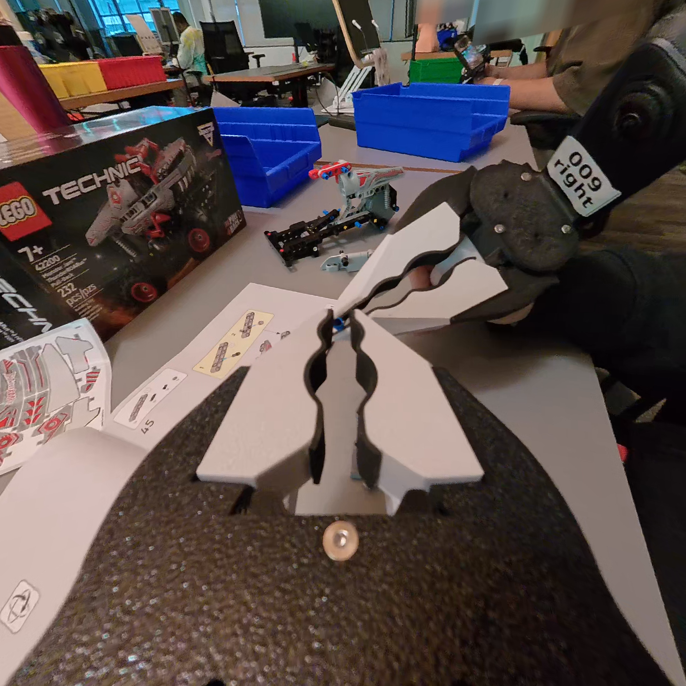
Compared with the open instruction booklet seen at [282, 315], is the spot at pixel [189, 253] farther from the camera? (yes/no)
Yes.

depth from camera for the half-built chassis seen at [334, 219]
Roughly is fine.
Approximately 37 cm.

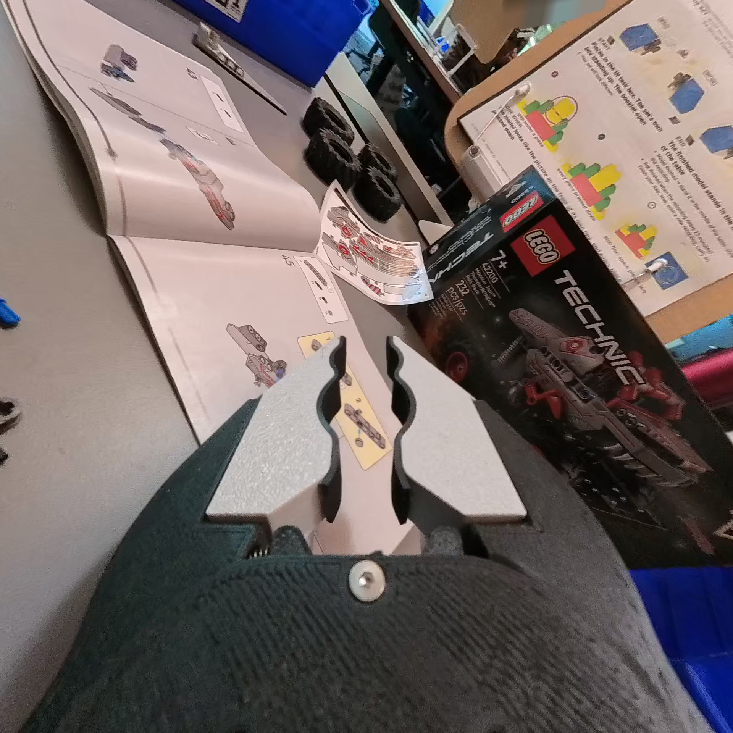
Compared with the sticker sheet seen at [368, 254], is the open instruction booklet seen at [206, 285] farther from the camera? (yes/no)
No.

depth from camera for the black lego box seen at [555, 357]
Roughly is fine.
Approximately 22 cm.

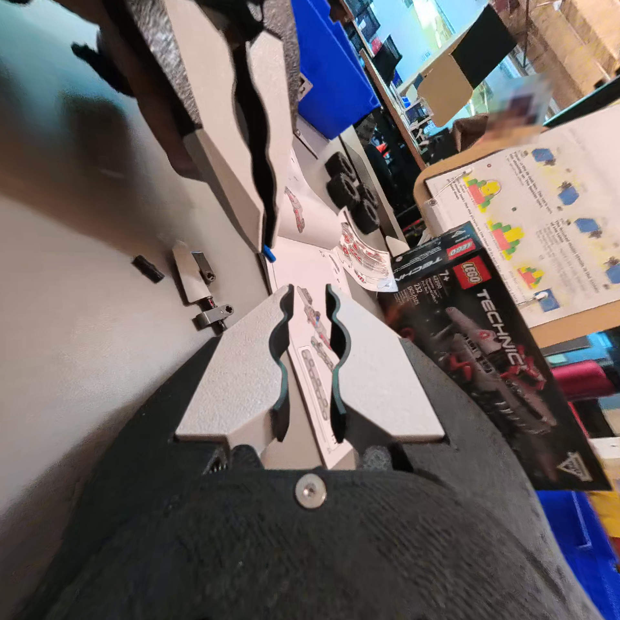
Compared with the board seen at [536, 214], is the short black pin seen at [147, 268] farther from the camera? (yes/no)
No.

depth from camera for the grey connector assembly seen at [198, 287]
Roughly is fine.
Approximately 15 cm.

